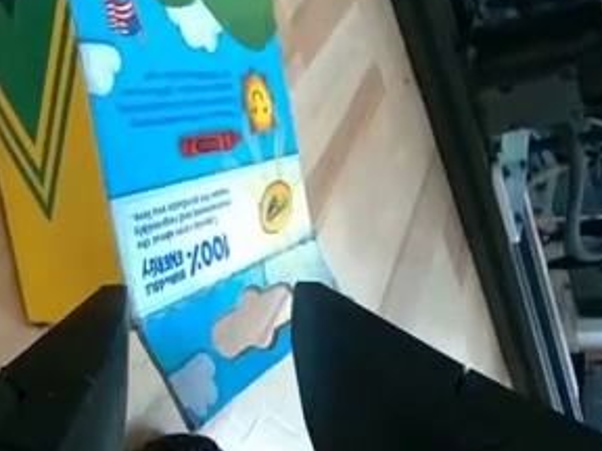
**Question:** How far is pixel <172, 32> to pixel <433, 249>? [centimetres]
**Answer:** 22.6 centimetres.

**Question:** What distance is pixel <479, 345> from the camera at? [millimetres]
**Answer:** 373 millimetres.

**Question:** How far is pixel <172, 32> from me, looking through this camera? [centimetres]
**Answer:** 10.7 centimetres.

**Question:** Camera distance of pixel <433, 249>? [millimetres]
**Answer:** 315 millimetres.

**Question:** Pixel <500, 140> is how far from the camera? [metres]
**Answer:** 0.370 metres.

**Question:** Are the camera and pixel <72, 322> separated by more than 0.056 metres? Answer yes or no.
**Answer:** Yes.

